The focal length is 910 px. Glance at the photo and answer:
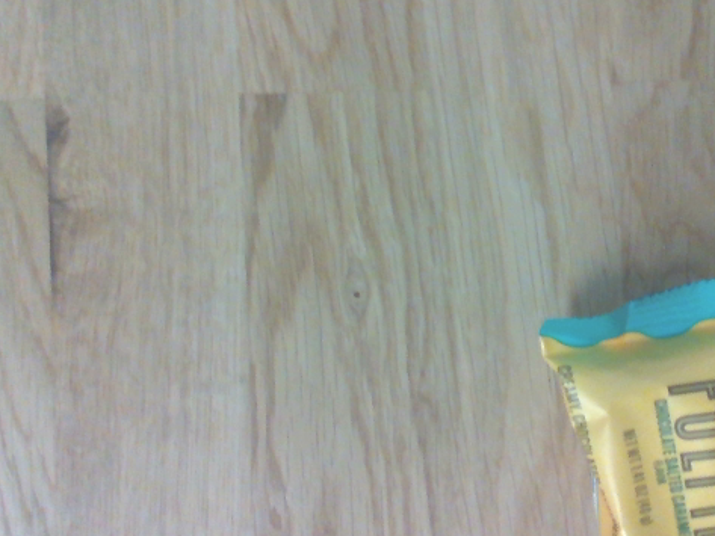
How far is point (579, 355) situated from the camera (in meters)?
0.228

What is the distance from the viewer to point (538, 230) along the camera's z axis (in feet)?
0.802

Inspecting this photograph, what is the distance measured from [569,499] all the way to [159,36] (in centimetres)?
16.4

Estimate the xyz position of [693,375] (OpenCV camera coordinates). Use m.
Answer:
(0.082, 0.026, 0.220)

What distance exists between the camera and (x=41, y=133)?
24.5 centimetres

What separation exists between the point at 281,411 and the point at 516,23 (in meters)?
0.122

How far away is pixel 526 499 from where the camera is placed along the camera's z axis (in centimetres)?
24.1

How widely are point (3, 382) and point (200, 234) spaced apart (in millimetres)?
62

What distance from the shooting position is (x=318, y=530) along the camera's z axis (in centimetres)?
24.1

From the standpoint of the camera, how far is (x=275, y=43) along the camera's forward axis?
9.72 inches

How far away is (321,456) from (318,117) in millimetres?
90

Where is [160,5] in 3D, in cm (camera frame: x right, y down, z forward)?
(-5.2, -7.0, 24.7)

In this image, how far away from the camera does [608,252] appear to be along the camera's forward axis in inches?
9.61

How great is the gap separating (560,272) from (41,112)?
0.143 meters

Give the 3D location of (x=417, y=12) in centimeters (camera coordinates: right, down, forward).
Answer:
(1.6, -6.9, 24.7)

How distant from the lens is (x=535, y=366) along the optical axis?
9.56 inches

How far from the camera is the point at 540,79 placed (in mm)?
246

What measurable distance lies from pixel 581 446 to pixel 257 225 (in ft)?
0.341
